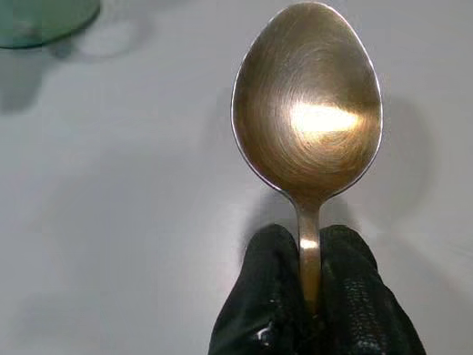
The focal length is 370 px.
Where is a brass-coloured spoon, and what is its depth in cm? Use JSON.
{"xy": [307, 101], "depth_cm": 11.2}
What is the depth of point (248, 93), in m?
0.111
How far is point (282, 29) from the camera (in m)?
0.108
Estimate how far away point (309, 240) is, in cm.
10.0
